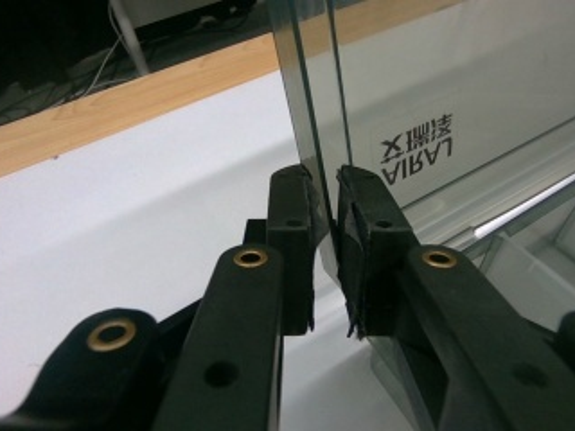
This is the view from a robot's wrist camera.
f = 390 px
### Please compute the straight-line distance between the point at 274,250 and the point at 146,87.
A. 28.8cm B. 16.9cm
A.

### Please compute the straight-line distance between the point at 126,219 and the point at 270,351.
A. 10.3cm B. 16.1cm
B.

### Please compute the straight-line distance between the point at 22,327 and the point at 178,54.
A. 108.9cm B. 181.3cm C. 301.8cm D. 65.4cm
B.

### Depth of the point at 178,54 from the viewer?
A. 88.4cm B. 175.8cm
B.

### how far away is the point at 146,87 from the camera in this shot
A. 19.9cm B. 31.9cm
B.

